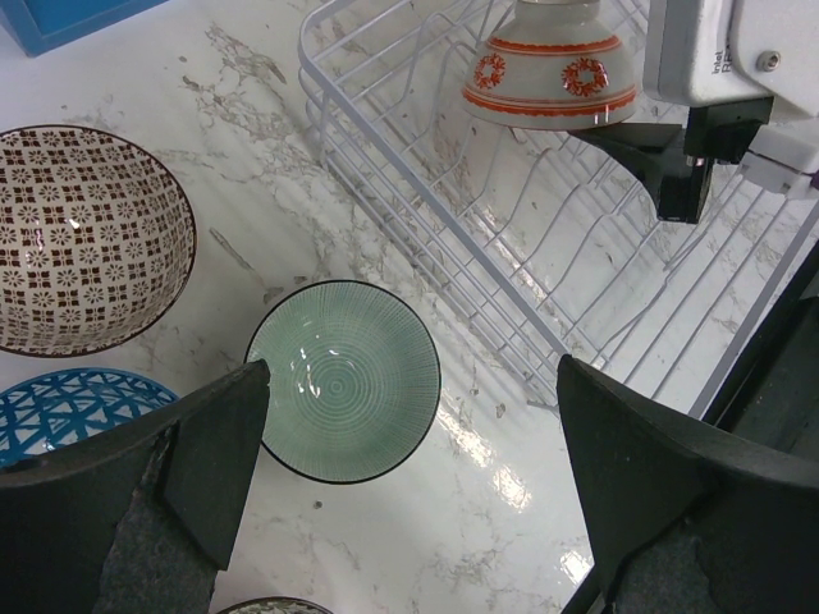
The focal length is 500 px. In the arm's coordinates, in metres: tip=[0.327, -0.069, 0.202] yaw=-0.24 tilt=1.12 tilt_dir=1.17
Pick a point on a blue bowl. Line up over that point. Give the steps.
Blue bowl: pixel (55, 409)
Where the gripper would land: (326, 396)
Offset right in the image: about -0.142 m
Offset up in the image: about -0.009 m
Image right, in the arm's axes = (cos(yaw), sin(yaw)) = (cos(-0.24), sin(-0.24)) = (0.971, -0.238)
Image up, in the arm's axes = (-sin(yaw), cos(yaw)) = (0.238, 0.971)
Move = offset right * image right + offset up * image up = -0.142 * (0.971, -0.238) + (-0.009) * (0.238, 0.971) = (-0.140, 0.025) m
Target = tip + move = (0.327, -0.069) + (-0.140, 0.025) = (0.187, -0.044) m
Length of the move = sqrt((-0.140)^2 + 0.025^2) = 0.142 m
Lined up before moving (within 0.02 m)? 0.142 >= 0.02, so no
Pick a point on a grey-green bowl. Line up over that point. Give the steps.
Grey-green bowl: pixel (351, 357)
Where the gripper would land: (326, 396)
Offset right in the image: about 0.014 m
Offset up in the image: about 0.025 m
Image right, in the arm's axes = (cos(yaw), sin(yaw)) = (cos(-0.24), sin(-0.24)) = (0.971, -0.238)
Image up, in the arm's axes = (-sin(yaw), cos(yaw)) = (0.238, 0.971)
Move = offset right * image right + offset up * image up = 0.014 * (0.971, -0.238) + 0.025 * (0.238, 0.971) = (0.020, 0.021) m
Target = tip + move = (0.327, -0.069) + (0.020, 0.021) = (0.347, -0.048) m
Length of the move = sqrt(0.020^2 + 0.021^2) = 0.029 m
Lined up before moving (within 0.02 m)? 0.029 >= 0.02, so no
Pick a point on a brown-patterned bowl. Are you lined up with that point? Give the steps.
Brown-patterned bowl: pixel (97, 230)
Where the gripper would land: (326, 396)
Offset right in the image: about -0.137 m
Offset up in the image: about 0.093 m
Image right, in the arm's axes = (cos(yaw), sin(yaw)) = (cos(-0.24), sin(-0.24)) = (0.971, -0.238)
Image up, in the arm's axes = (-sin(yaw), cos(yaw)) = (0.238, 0.971)
Move = offset right * image right + offset up * image up = -0.137 * (0.971, -0.238) + 0.093 * (0.238, 0.971) = (-0.111, 0.123) m
Target = tip + move = (0.327, -0.069) + (-0.111, 0.123) = (0.216, 0.054) m
Length of the move = sqrt((-0.111)^2 + 0.123^2) = 0.166 m
Lined up (within 0.02 m)? 0.166 >= 0.02, so no
